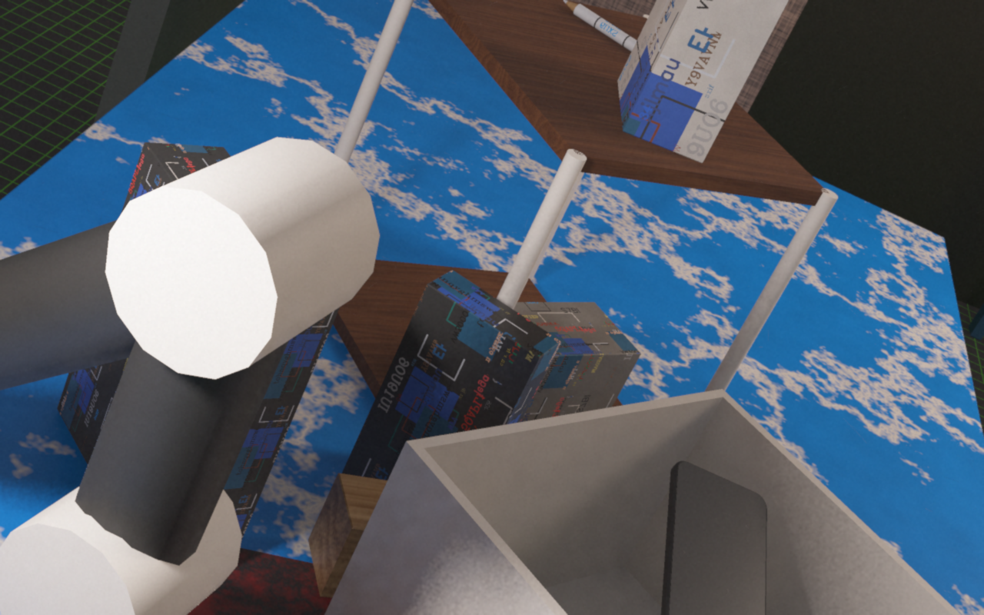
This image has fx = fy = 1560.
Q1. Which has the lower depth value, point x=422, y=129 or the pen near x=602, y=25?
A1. the pen near x=602, y=25

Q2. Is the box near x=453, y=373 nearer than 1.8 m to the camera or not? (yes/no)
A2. yes

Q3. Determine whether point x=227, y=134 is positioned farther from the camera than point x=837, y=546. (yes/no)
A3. yes

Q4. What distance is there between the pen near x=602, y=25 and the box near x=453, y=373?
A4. 0.36 m

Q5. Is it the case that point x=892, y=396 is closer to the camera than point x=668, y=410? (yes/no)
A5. no

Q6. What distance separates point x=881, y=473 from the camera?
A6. 1.48 m

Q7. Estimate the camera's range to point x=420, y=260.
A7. 1.47 m

